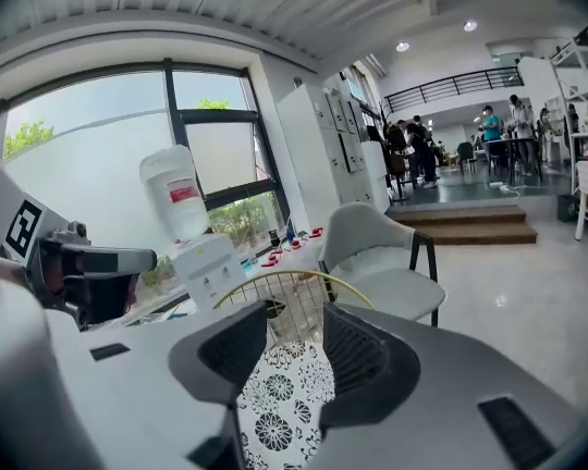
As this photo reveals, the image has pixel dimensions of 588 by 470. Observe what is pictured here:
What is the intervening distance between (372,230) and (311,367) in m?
0.700

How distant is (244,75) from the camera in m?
1.393

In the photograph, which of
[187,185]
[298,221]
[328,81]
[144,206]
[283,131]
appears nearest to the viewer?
[187,185]

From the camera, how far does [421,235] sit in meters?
0.624

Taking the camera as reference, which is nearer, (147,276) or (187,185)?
(187,185)

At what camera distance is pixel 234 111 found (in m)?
1.359

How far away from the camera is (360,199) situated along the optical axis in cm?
167.6

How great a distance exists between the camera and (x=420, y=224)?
1735 millimetres

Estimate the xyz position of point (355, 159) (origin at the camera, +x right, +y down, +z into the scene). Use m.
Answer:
(0.657, -0.802, 1.580)

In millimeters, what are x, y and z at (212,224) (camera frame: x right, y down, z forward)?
(-759, -89, 1452)

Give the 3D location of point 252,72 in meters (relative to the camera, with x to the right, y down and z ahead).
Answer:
(-0.495, -1.846, 1.348)

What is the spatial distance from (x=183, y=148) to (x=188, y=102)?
99.7 cm

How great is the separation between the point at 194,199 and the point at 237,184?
934mm

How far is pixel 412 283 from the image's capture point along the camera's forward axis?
0.632 metres

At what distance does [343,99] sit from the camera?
1.531 m

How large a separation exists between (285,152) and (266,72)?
3.175 ft

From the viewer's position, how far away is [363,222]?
84.6 cm

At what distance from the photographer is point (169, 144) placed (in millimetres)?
1066

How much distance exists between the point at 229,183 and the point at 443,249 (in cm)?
228.5

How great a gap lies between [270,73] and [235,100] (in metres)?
0.497

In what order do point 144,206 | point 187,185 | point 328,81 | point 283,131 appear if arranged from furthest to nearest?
point 328,81 → point 283,131 → point 144,206 → point 187,185

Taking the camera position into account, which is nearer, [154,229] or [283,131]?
[154,229]

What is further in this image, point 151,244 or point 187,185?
point 151,244
